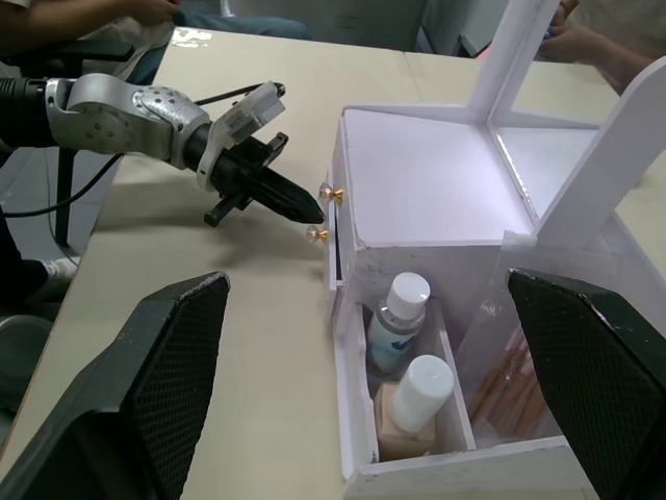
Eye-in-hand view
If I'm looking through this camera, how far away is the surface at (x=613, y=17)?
93.6 centimeters
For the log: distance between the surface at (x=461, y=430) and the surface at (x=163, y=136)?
32.6 centimeters
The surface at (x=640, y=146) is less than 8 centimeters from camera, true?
no
